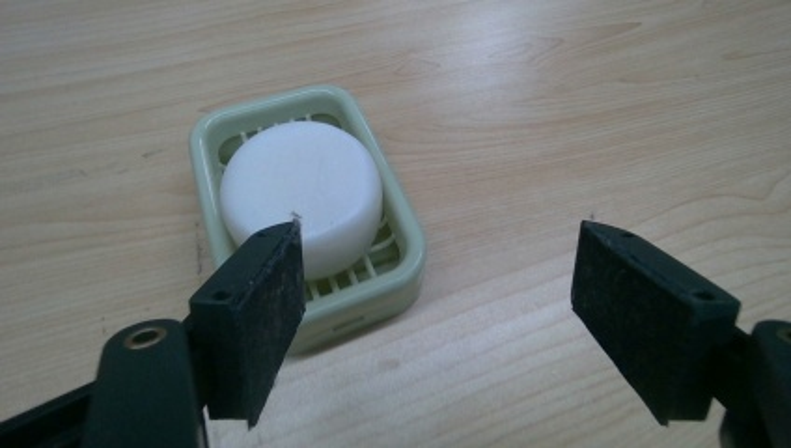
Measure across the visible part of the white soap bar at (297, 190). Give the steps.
Real size ≈ 6.9 cm
Opposite edges: (231, 157), (376, 230)
Apparent size = √((376 − 231)² + (230 − 157)²) = 162 px
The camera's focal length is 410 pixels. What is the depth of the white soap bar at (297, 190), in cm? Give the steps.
Distance from the camera = focal length × real size / apparent size = 410 × 6.9 / 162 = 17.5 cm
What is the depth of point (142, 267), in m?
0.195
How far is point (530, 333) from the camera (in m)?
0.186
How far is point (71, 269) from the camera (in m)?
0.192
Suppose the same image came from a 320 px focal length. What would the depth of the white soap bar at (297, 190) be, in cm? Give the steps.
Distance from the camera = focal length × real size / apparent size = 320 × 6.9 / 162 = 13.6 cm
